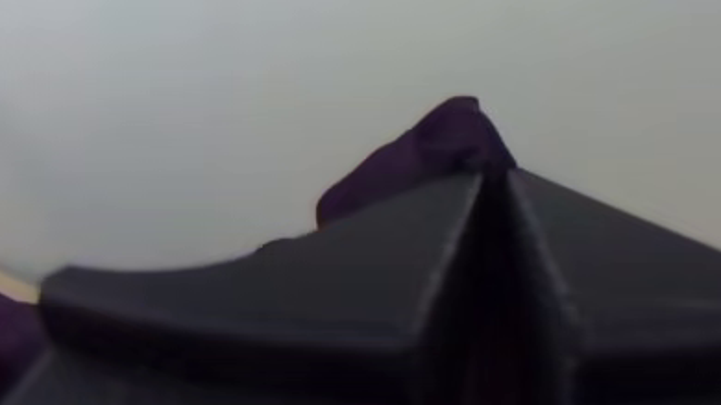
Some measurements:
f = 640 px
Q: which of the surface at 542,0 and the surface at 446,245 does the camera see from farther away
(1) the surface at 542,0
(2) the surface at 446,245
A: (1) the surface at 542,0
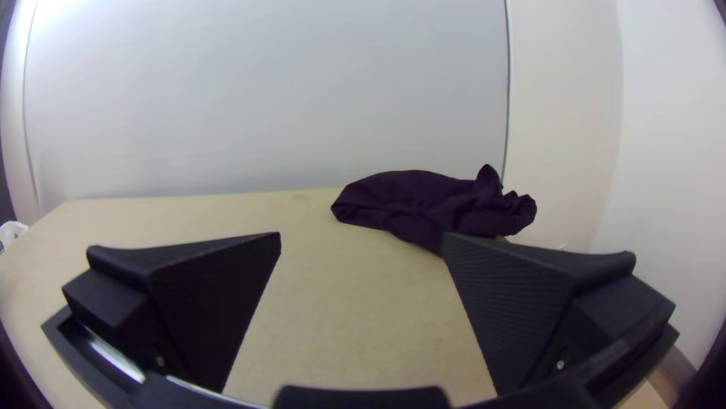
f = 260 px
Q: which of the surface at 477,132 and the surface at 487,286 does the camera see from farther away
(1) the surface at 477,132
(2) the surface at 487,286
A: (1) the surface at 477,132
